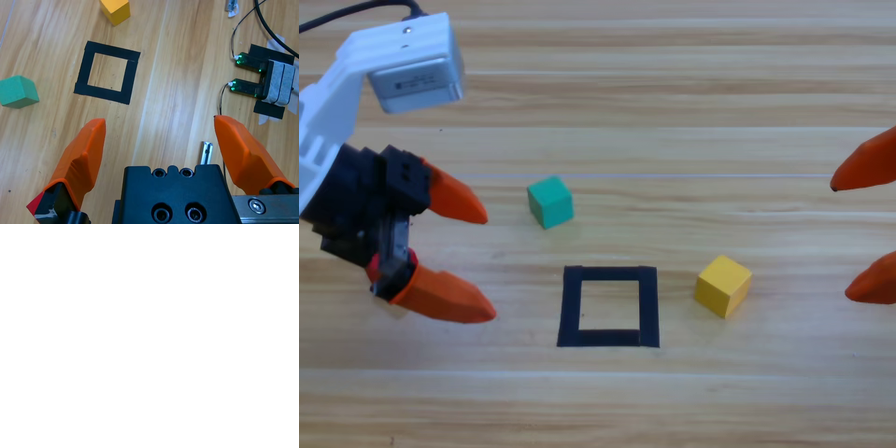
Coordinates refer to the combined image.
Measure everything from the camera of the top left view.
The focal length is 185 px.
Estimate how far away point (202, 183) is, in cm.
7.3
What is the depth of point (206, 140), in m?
0.33
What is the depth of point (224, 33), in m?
0.35
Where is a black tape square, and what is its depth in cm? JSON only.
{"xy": [112, 50], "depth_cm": 34.2}
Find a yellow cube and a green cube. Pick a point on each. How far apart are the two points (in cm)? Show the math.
Yellow cube: at (115, 9), depth ≈ 30.9 cm
Green cube: at (17, 92), depth ≈ 28.8 cm
Difference in the image plane ≈ 20.7 cm
Depth difference = 30.9 - 28.8 = 2.1 cm
Total distance = √(difference in the image plane² + depth difference²) = √(20.7² + 2.1²) = 20.8 cm
